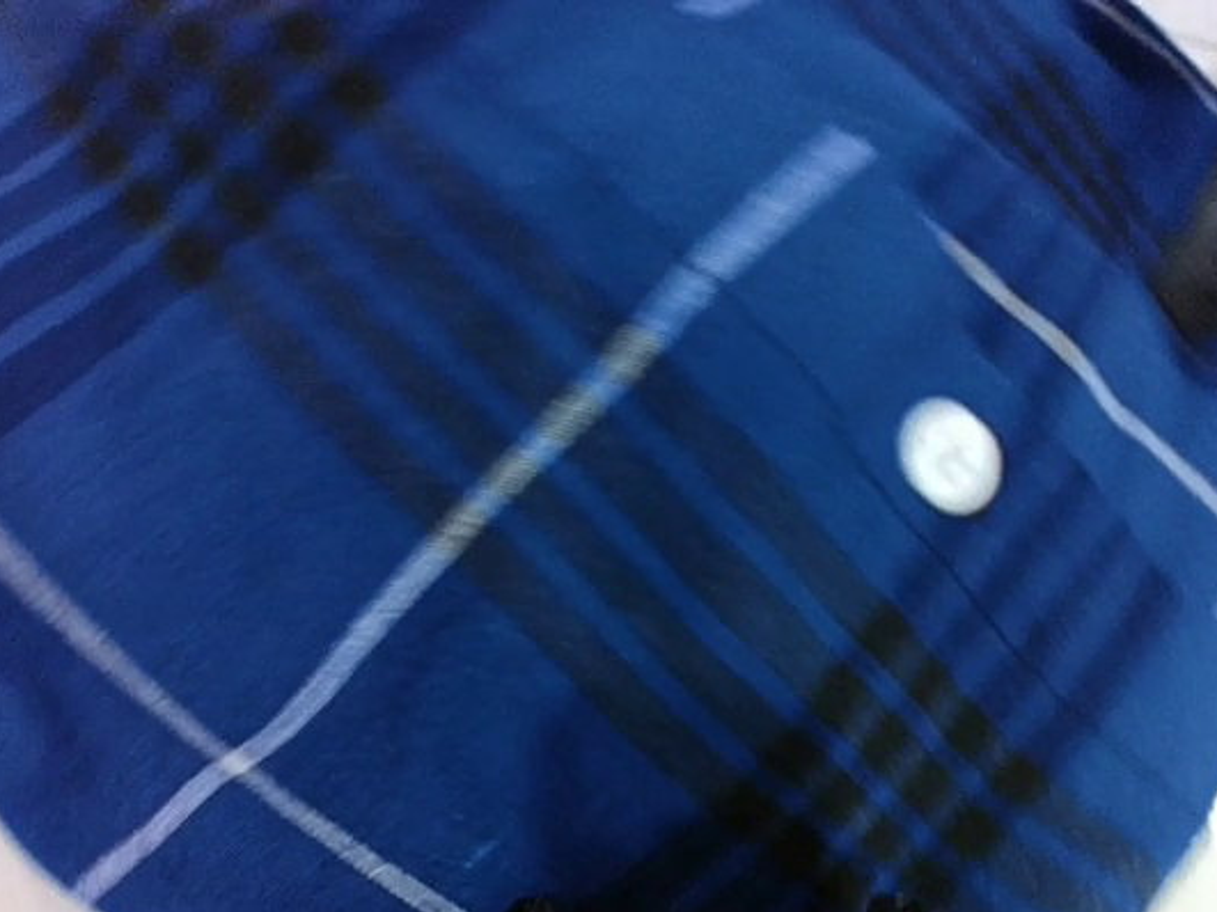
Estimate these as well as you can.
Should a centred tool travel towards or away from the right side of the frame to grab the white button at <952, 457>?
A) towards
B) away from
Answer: A)
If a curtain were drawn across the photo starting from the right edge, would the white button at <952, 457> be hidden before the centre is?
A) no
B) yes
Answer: B)
